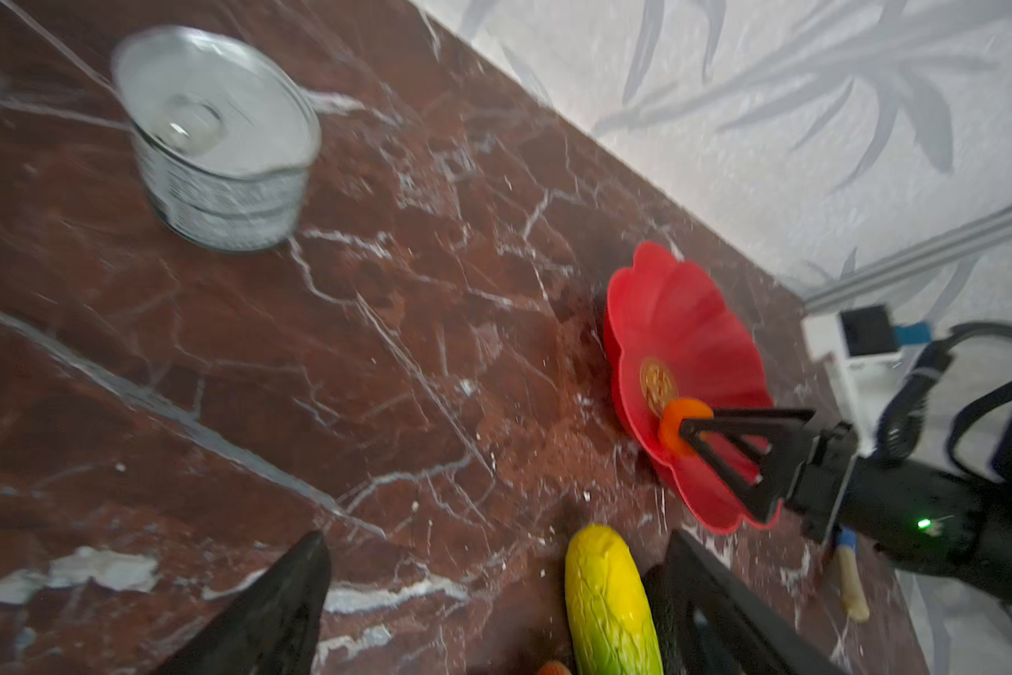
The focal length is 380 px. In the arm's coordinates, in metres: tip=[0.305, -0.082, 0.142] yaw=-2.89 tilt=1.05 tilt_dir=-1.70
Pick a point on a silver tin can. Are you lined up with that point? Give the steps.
Silver tin can: pixel (226, 122)
Spot straight below the gripper: (349, 550)
Offset right in the picture ≈ -0.098 m
Offset up in the picture ≈ 0.165 m
Picture right, in the arm's axes = (cos(yaw), sin(yaw)) = (cos(-2.89), sin(-2.89)) = (-0.969, -0.249)
Picture up, in the arm's axes = (-sin(yaw), cos(yaw)) = (0.249, -0.969)
Move = offset right × picture right + offset up × picture up = -0.098 × (-0.969, -0.249) + 0.165 × (0.249, -0.969) = (0.136, -0.135) m
Target = tip + move = (0.305, -0.082) + (0.136, -0.135) = (0.441, -0.217) m
Distance to move = √(0.136² + (-0.135)²) = 0.192 m
Lined up (within 0.02 m)? 0.192 ≥ 0.02, so no
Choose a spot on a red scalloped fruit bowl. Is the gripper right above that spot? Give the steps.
Red scalloped fruit bowl: pixel (668, 319)
Spot straight below the gripper: (349, 550)
Offset right in the picture ≈ 0.306 m
Offset up in the picture ≈ 0.206 m
Picture right, in the arm's axes = (cos(yaw), sin(yaw)) = (cos(-2.89), sin(-2.89)) = (-0.969, -0.249)
Picture up, in the arm's axes = (-sin(yaw), cos(yaw)) = (0.249, -0.969)
Move = offset right × picture right + offset up × picture up = 0.306 × (-0.969, -0.249) + 0.206 × (0.249, -0.969) = (-0.245, -0.276) m
Target = tip + move = (0.305, -0.082) + (-0.245, -0.276) = (0.060, -0.358) m
Distance to move = √((-0.245)² + (-0.276)²) = 0.369 m
Lined up (within 0.02 m)? 0.369 ≥ 0.02, so no
